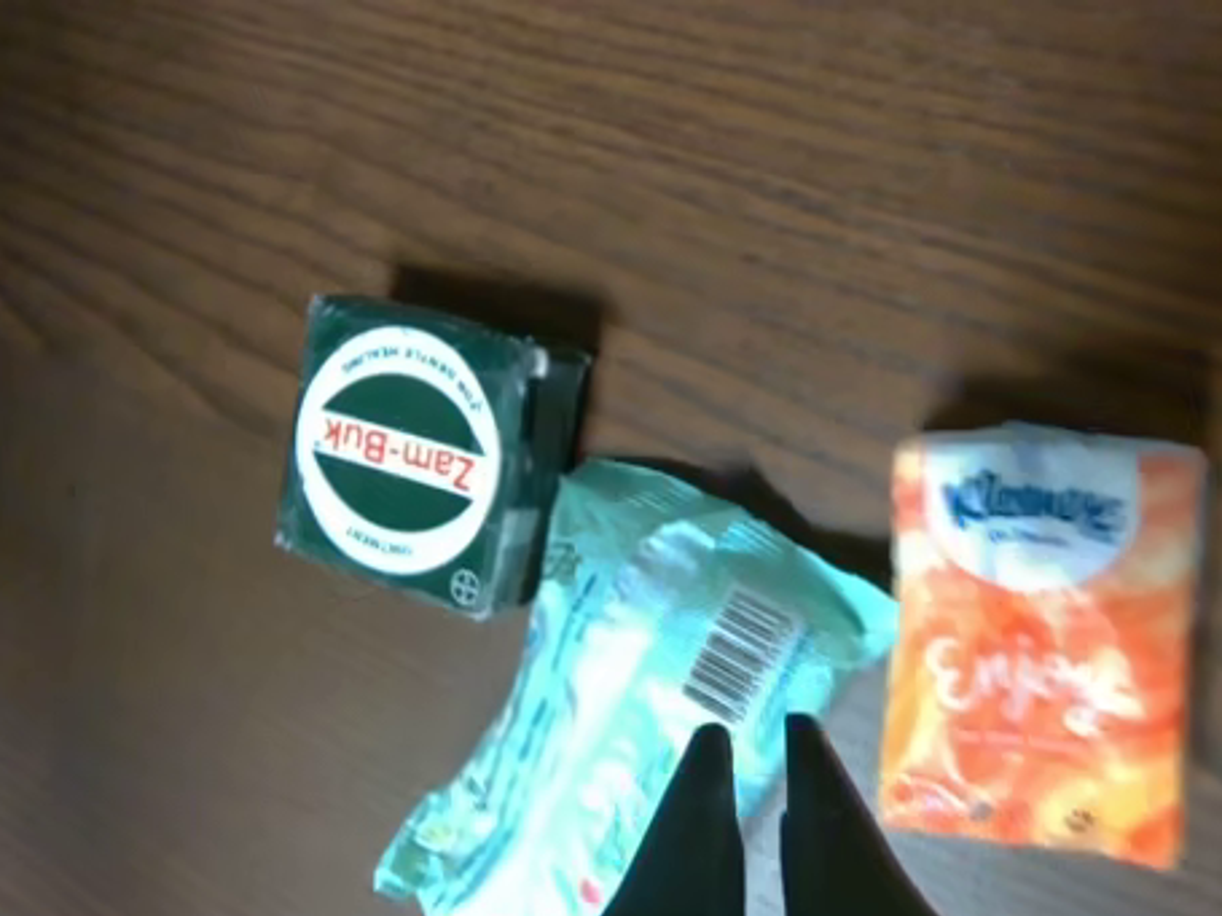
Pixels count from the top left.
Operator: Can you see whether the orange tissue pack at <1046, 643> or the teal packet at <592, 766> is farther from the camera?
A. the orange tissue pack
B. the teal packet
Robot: B
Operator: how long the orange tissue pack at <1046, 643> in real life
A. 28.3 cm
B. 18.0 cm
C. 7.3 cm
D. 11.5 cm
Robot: C
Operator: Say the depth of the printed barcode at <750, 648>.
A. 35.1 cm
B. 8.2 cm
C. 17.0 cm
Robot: C
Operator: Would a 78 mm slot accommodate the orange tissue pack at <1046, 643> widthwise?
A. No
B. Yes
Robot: B
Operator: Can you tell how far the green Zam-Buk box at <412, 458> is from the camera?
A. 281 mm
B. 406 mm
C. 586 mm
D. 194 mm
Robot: D
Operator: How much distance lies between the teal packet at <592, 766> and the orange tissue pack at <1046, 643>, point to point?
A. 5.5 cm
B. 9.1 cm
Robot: B
